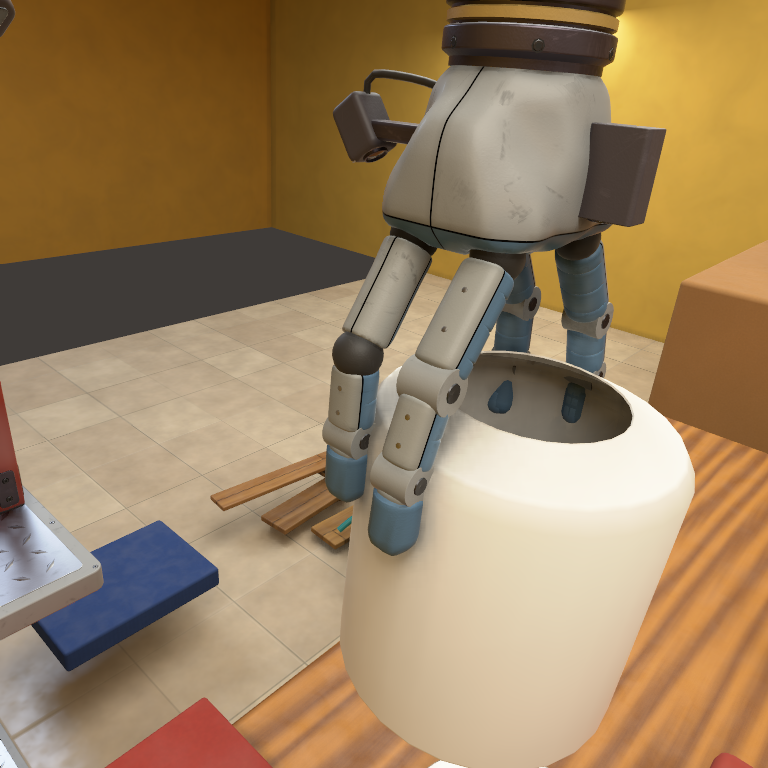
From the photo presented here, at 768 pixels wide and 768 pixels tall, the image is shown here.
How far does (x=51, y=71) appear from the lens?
4.71 m

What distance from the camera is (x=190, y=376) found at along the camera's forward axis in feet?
11.01

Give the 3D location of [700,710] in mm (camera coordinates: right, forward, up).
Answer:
(395, 805, -408)

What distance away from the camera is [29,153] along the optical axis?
4784 millimetres

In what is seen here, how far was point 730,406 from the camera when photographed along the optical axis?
167.5cm

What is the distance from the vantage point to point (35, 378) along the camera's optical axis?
10.541 ft

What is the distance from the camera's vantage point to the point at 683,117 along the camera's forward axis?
3.87m

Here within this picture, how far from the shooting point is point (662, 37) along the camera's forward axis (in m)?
3.83

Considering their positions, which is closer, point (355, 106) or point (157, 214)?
point (355, 106)

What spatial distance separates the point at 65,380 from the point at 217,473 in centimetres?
118.6

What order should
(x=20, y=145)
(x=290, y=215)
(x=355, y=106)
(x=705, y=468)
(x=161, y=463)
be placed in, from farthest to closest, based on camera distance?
1. (x=290, y=215)
2. (x=20, y=145)
3. (x=161, y=463)
4. (x=705, y=468)
5. (x=355, y=106)

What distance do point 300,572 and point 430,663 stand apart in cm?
193.5

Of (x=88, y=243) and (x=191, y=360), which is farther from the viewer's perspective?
(x=88, y=243)

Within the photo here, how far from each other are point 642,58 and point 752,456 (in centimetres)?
340.4

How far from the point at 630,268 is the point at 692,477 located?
4.44 m

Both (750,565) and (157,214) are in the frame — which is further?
(157,214)

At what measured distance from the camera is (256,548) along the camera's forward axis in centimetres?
218.6

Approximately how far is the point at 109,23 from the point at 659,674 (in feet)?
18.59

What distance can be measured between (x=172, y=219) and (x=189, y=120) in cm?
86.5

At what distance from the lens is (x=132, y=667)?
5.652 feet

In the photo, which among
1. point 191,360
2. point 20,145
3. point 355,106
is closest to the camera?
point 355,106

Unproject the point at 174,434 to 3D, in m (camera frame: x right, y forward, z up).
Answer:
(-0.916, 2.820, -0.221)

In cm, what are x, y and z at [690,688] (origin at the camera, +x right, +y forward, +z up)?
(39.7, 83.4, -39.4)
